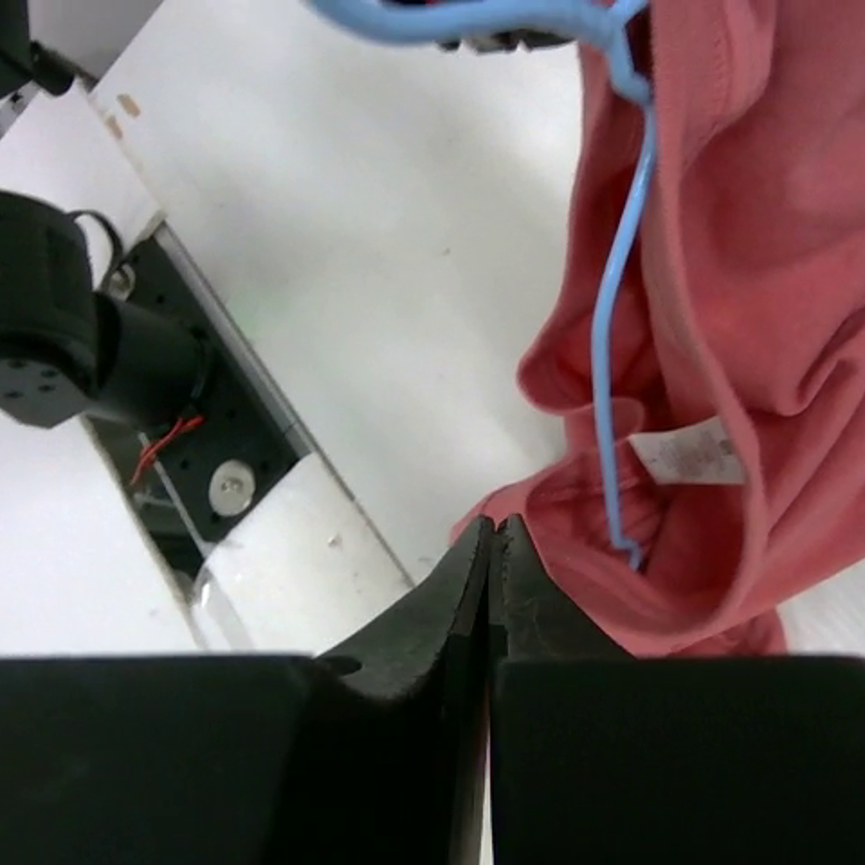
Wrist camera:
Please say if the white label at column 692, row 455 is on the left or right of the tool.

Right

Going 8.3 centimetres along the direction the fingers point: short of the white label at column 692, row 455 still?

No

